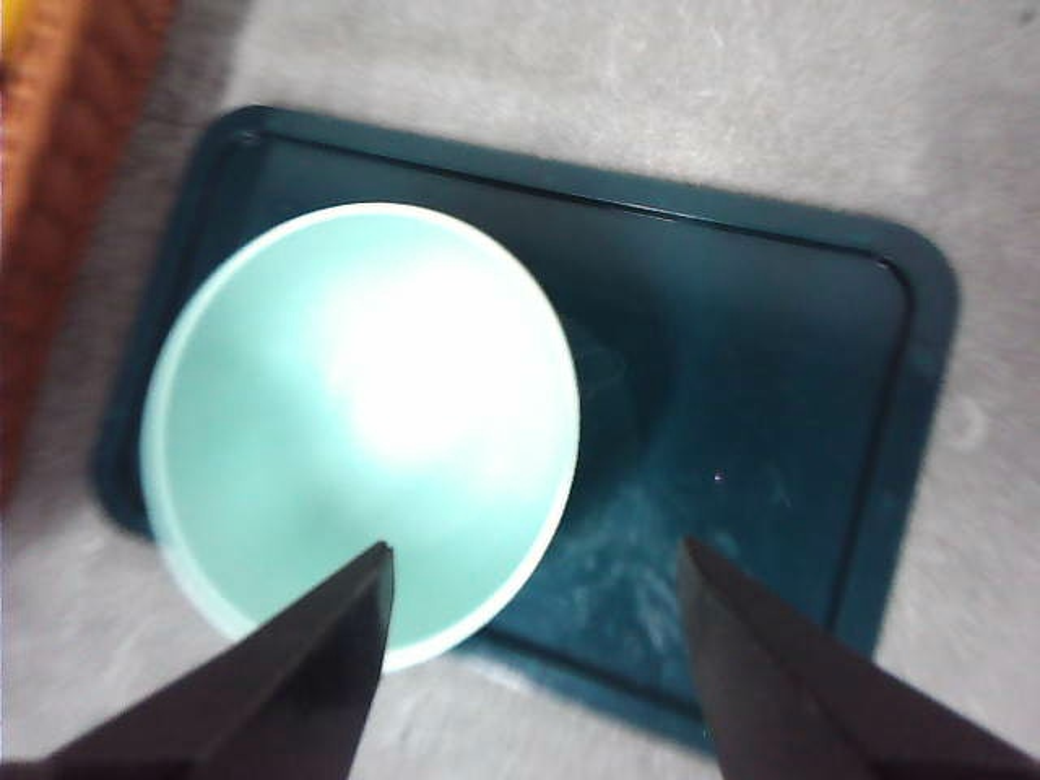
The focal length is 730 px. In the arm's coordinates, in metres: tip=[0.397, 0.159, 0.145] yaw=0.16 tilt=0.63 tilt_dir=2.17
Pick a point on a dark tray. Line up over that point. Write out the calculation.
Dark tray: pixel (764, 408)
Going straight down, the gripper lands at: (635, 551)
Error right in the picture ≈ 0.039 m
Error up in the picture ≈ 0.042 m
Picture right, in the arm's axes = (cos(yaw), sin(yaw)) = (cos(0.16), sin(0.16)) = (0.987, 0.159)
Picture up, in the arm's axes = (-sin(yaw), cos(yaw)) = (-0.159, 0.987)
Move = error right × picture right + error up × picture up = 0.039 × (0.987, 0.159) + 0.042 × (-0.159, 0.987) = (0.032, 0.048) m
New position = tip + move = (0.397, 0.159) + (0.032, 0.048) = (0.429, 0.207) m
Length of the move = √(0.032² + 0.048²) = 0.058 m
Lined up before moving (within 0.02 m)? 0.058 ≥ 0.02, so no
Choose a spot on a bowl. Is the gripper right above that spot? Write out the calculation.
Bowl: pixel (359, 423)
Going straight down, the gripper lands at: (635, 551)
Error right in the picture ≈ -0.091 m
Error up in the picture ≈ 0.040 m
Picture right, in the arm's axes = (cos(yaw), sin(yaw)) = (cos(0.16), sin(0.16)) = (0.987, 0.159)
Picture up, in the arm's axes = (-sin(yaw), cos(yaw)) = (-0.159, 0.987)
Move = error right × picture right + error up × picture up = -0.091 × (0.987, 0.159) + 0.040 × (-0.159, 0.987) = (-0.096, 0.025) m
New position = tip + move = (0.397, 0.159) + (-0.096, 0.025) = (0.301, 0.184) m
Length of the move = √((-0.096)² + 0.025²) = 0.099 m
Lined up (within 0.02 m)? 0.099 ≥ 0.02, so no
